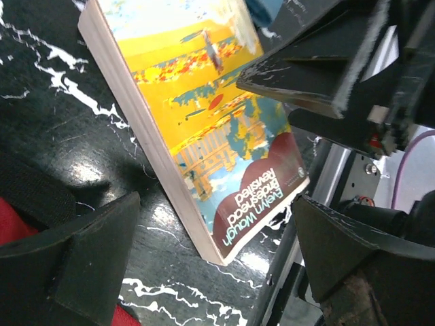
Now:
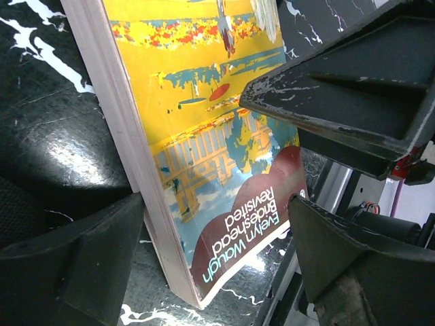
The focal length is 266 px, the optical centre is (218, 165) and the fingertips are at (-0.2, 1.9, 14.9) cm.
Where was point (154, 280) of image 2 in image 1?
[160, 260]
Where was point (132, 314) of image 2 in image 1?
[144, 287]
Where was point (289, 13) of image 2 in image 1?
[265, 36]
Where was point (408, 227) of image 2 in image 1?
[393, 214]
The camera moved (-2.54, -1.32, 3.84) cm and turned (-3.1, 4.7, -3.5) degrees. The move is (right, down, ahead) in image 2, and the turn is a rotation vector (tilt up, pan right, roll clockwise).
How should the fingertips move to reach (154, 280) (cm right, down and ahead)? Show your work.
In image 1: (160, 260)
Lens distortion: small
Corrected for the turn = (160, 260) rotated by (3.1, -4.7, 3.5) degrees = (133, 242)
Shift in y = 242 - 280 = -38 px
Pixels from centre = 242 - 165 = 77 px
Depth = (focal length × move down - pixels from centre × move ahead) / shift = (266 × (-1.32) - 77 × 3.84) / (-38) = (-351.12 - 295.68) / (-38) = -646.8 / (-38) = 17.0 cm
Right of the camera = (x - centre x) × depth / focal length = (154 - 218) × 17.0 / 266 = -4.1 cm
Down from the camera = (y - centre y) × depth / focal length = (280 - 165) × 17.0 / 266 = 7.3 cm
Offset = (right, down, depth) - fingertips = (-4.1, 7.3, 17.0) - (-0.2, 1.9, 14.9) = (-3.9, 5.4, 2.1) cm
Between the fingers? no
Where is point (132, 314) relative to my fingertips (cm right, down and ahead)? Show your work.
In image 1: (144, 287)
Lens distortion: small
Corrected for the turn = (144, 287) rotated by (3.1, -4.7, 3.5) degrees = (115, 268)
Shift in y = 268 - 314 = -46 px
Pixels from centre = 268 - 165 = 103 px
Depth = (focal length × move down - pixels from centre × move ahead) / shift = (266 × (-1.32) - 103 × 3.84) / (-46) = (-351.12 - 395.52) / (-46) = -746.64 / (-46) = 16.2 cm
Right of the camera = (x - centre x) × depth / focal length = (132 - 218) × 16.2 / 266 = -5.2 cm
Down from the camera = (y - centre y) × depth / focal length = (314 - 165) × 16.2 / 266 = 9.1 cm
Offset = (right, down, depth) - fingertips = (-5.2, 9.1, 16.2) - (-0.2, 1.9, 14.9) = (-5.0, 7.2, 1.3) cm
Between the fingers? no
